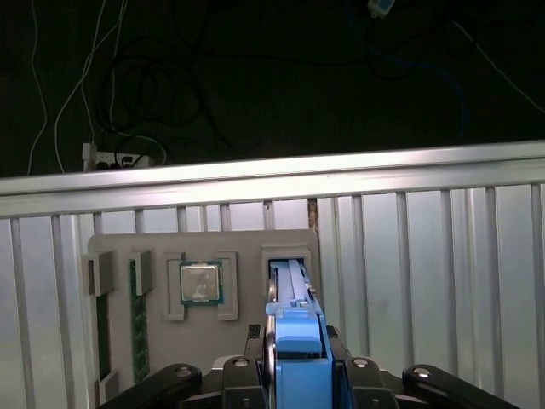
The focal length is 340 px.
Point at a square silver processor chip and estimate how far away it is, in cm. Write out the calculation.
Position in the image: (199, 277)
Opposite edges: (200, 263), (200, 302)
Span in pixels = 302 - 263 = 39 px
Real span ~ 3.3 cm
Distance from the camera = focal length * real span / span in pixels = 340 * 3.3 / 39 = 28.8 cm
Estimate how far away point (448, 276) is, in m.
0.304
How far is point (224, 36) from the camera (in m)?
1.132
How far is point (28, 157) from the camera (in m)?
1.173
